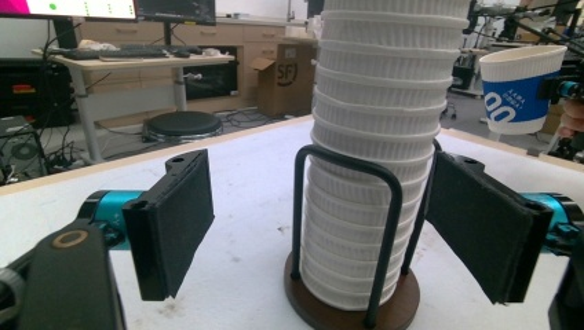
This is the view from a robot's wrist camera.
Query: What distance is pixel <261, 46> from the camera at?
1: 6168 millimeters 2: 1368 millimeters 3: 644 millimeters 4: 2905 millimeters
Result: 4
Query: Is pixel <262, 288> farther from the camera than pixel <281, 220>, or is it the other way around?
1: pixel <262, 288> 2: pixel <281, 220>
Result: 2
Query: What's the distance from my viewpoint to pixel <372, 164>?
1: 156 millimeters 2: 222 millimeters
Result: 1
Query: Give an estimate of the distance between pixel <21, 28> and pixel <261, 46>.
1: 880 millimeters 2: 1769 millimeters
Result: 2
Query: I'm checking: pixel <121, 55> further than 1100 millimeters from the camera?
1: No 2: Yes
Result: 2
Query: Can you measure pixel <121, 55> to pixel <372, 164>?
1: 1550 millimeters 2: 3371 millimeters
Result: 1
Query: Find the distance between pixel <14, 253> and the camera.
1: 117 millimeters 2: 543 millimeters 3: 252 millimeters 4: 1169 millimeters
Result: 3
